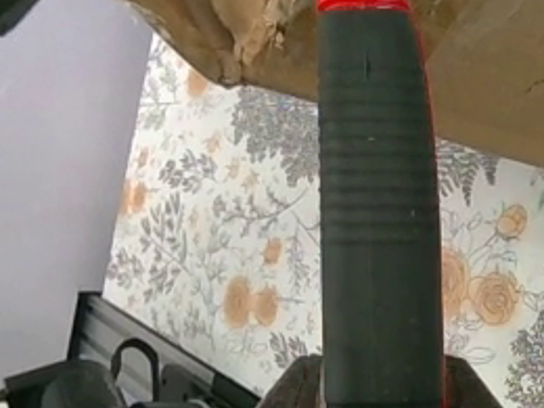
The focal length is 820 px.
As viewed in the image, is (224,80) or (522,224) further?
(522,224)

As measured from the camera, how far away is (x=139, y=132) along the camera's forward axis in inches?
32.38

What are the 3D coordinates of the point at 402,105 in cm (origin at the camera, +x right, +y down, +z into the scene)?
(1.8, -1.4, 11.4)

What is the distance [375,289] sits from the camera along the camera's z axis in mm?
109

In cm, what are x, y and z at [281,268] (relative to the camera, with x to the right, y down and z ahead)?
(0.7, 4.5, 57.5)

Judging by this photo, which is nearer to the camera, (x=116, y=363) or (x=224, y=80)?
(x=224, y=80)

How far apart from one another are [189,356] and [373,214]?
57.3cm

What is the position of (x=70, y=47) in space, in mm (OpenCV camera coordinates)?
(-190, -148, 835)

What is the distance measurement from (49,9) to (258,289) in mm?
383

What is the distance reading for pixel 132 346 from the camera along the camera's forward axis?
2.436 feet

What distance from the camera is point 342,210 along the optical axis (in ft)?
0.367

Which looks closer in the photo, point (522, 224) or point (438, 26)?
point (438, 26)

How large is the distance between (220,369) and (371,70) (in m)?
0.532

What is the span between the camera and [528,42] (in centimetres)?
22.8

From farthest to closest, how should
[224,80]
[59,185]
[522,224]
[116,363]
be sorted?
1. [59,185]
2. [116,363]
3. [522,224]
4. [224,80]

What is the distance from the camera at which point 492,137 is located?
25.4 centimetres

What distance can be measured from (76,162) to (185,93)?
0.164 metres

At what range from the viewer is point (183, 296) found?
69.5cm

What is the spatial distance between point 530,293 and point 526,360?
3.3 cm

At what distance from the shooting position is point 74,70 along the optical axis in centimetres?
83.9

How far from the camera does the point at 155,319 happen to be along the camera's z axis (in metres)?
0.731

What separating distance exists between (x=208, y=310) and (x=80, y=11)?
0.348 meters

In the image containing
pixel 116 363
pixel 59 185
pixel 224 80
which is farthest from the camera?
pixel 59 185
